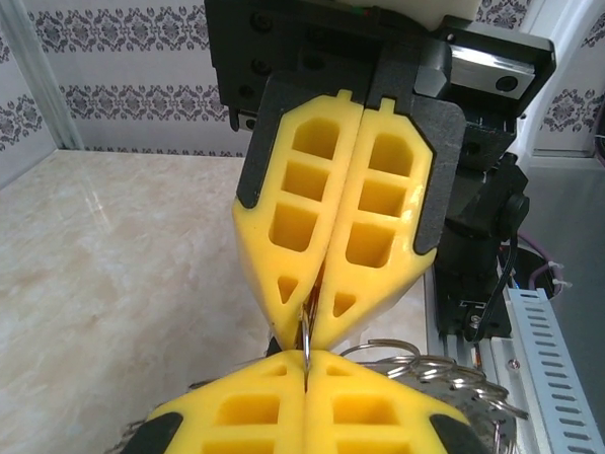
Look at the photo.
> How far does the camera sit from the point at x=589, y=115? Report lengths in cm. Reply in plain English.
That's 62.4cm.
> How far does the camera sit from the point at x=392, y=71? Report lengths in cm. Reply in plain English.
That's 10.6cm.
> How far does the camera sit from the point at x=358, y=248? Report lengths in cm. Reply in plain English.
That's 10.3cm.
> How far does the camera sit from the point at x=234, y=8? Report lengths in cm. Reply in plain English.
That's 11.1cm.
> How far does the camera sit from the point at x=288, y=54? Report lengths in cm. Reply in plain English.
That's 11.9cm.
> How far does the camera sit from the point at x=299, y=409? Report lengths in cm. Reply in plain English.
That's 6.6cm.
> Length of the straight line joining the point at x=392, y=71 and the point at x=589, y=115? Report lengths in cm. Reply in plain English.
Straight line: 68.7cm.
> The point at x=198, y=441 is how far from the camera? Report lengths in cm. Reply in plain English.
5.9cm.
